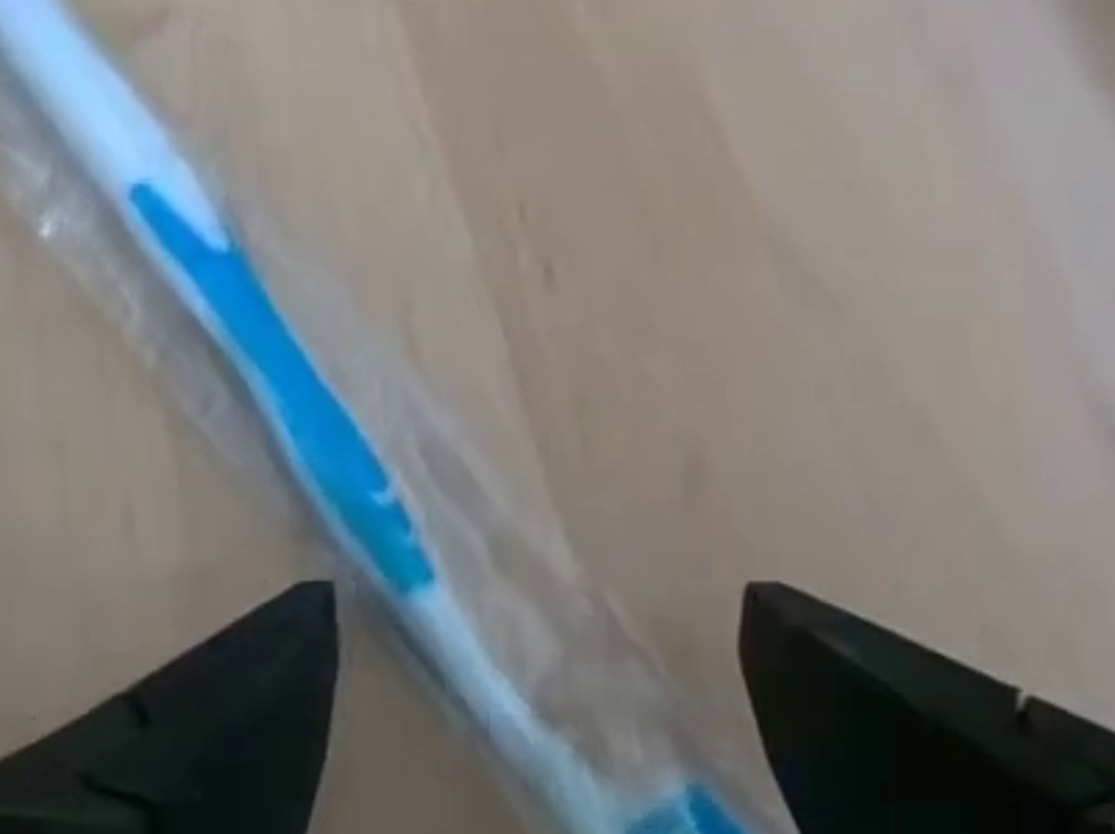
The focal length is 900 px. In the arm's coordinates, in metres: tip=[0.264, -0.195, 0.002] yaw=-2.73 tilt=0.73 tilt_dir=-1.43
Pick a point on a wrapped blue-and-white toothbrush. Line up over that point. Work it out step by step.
Wrapped blue-and-white toothbrush: at (254, 351)
Spot straight below the gripper: (520, 622)
Offset right in the picture ≈ -0.036 m
Offset up in the picture ≈ 0.033 m
Picture right, in the arm's axes = (cos(yaw), sin(yaw)) = (cos(-2.73), sin(-2.73)) = (-0.916, -0.400)
Picture up, in the arm's axes = (-sin(yaw), cos(yaw)) = (0.400, -0.916)
Move = offset right × picture right + offset up × picture up = -0.036 × (-0.916, -0.400) + 0.033 × (0.400, -0.916) = (0.046, -0.016) m
Target = tip + move = (0.264, -0.195) + (0.046, -0.016) = (0.310, -0.211) m
Distance to move = √(0.046² + (-0.016)²) = 0.049 m
Lined up to begin with (within 0.02 m)? 0.049 ≥ 0.02, so no
